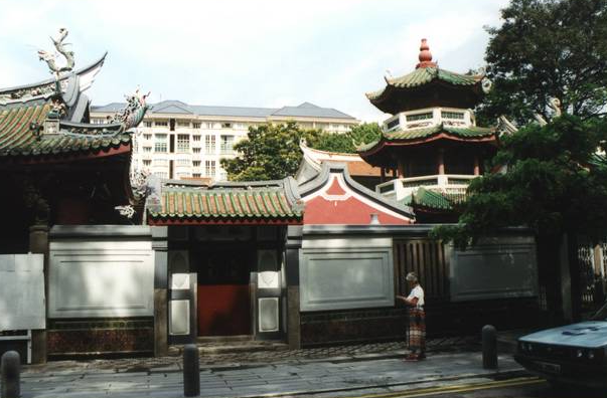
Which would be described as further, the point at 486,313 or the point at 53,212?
the point at 486,313

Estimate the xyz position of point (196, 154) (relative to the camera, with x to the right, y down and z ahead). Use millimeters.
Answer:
(-14442, -6062, 73764)

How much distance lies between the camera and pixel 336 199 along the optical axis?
18.8m

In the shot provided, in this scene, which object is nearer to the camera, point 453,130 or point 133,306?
point 133,306

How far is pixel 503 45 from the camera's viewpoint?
2780 cm

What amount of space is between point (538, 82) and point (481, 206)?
1929 centimetres

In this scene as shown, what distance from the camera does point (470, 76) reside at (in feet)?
70.1

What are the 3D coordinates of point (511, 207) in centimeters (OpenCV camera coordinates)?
(379, 16, 998)

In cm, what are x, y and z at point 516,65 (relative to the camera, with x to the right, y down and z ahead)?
(1073, -671, 2759)

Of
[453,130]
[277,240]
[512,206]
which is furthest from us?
[453,130]

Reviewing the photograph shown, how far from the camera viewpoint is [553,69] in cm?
2603

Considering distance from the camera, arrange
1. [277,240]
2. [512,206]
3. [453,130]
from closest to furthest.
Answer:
1. [512,206]
2. [277,240]
3. [453,130]

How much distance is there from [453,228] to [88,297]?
7.26 m

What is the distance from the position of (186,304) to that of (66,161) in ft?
12.9

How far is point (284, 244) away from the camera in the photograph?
457 inches

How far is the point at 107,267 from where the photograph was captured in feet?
34.4

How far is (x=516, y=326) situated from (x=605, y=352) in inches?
262

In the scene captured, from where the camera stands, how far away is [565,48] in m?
25.3

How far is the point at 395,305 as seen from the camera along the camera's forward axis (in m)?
12.1

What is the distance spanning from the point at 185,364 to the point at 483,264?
26.6 feet

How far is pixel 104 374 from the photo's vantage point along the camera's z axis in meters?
9.10

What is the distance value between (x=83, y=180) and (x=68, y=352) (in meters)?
3.22
